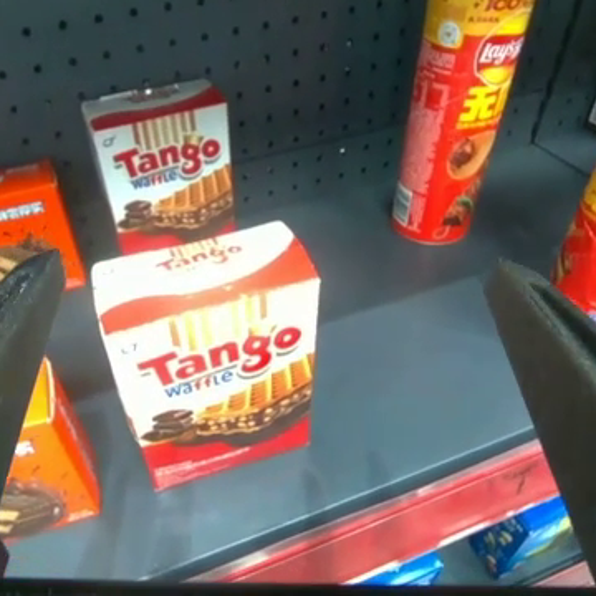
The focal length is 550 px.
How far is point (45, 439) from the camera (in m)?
0.25
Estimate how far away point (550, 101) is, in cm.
55.1
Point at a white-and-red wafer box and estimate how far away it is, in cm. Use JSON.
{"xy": [207, 300], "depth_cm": 23.4}
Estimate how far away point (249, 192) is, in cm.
51.2
